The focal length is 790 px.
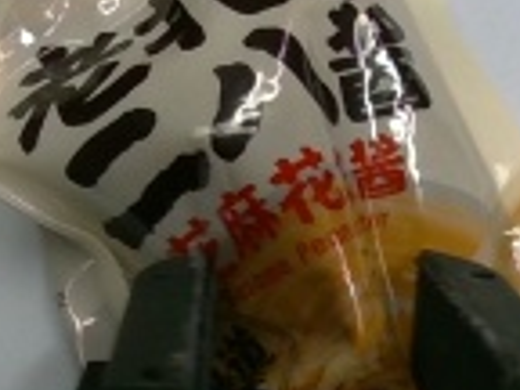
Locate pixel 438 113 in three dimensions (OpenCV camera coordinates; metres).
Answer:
(0.022, -0.010, 0.098)

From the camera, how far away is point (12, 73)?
0.10 metres

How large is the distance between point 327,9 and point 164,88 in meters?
0.02

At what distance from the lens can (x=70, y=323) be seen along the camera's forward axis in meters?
0.11

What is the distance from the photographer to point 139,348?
7.2cm

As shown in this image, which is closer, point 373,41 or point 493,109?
point 373,41

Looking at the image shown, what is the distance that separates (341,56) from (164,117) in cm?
2.2

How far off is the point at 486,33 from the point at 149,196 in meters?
0.08

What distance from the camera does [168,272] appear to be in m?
0.09

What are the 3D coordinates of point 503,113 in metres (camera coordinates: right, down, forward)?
(0.039, -0.013, 0.130)

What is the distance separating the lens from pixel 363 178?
0.09 meters

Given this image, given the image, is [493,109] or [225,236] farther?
[493,109]

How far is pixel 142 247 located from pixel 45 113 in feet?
0.07

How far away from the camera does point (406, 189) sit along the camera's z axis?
0.09m

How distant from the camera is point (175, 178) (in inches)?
3.56

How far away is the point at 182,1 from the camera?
0.325ft

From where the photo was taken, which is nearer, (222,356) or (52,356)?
(222,356)
